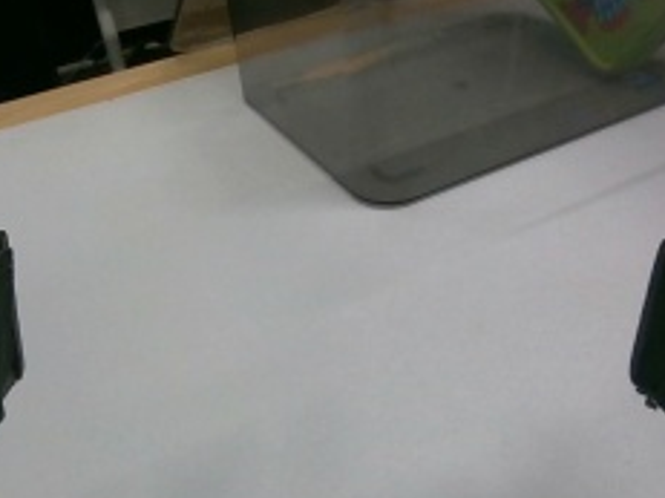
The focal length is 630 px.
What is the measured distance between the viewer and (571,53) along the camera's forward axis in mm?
293

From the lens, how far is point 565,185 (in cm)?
30.0

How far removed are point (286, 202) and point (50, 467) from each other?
15.8 centimetres

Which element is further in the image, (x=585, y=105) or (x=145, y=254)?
(x=585, y=105)

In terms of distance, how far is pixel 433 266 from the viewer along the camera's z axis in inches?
10.27

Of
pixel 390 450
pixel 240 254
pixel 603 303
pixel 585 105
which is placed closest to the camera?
pixel 390 450

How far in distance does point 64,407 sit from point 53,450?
0.67 inches

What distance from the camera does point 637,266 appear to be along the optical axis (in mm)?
255

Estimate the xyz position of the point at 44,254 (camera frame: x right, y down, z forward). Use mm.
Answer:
(-135, 3, 280)

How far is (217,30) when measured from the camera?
44.4cm

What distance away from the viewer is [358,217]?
28.9 cm

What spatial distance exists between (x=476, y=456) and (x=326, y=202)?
0.14 meters

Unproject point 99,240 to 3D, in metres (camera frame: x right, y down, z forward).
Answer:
(-0.111, -0.004, 0.286)

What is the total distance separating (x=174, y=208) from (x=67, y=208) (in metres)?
0.06

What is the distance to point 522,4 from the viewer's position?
26.3 centimetres

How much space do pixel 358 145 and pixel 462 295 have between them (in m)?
0.08

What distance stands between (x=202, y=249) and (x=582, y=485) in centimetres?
17.2

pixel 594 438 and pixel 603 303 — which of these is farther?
pixel 603 303

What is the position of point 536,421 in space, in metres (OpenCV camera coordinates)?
(0.063, 0.054, 0.203)

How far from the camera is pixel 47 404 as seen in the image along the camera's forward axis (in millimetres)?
214

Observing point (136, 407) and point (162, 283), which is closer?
point (136, 407)

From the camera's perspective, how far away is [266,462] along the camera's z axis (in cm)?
19.4

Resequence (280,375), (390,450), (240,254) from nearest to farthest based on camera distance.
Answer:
(390,450), (280,375), (240,254)
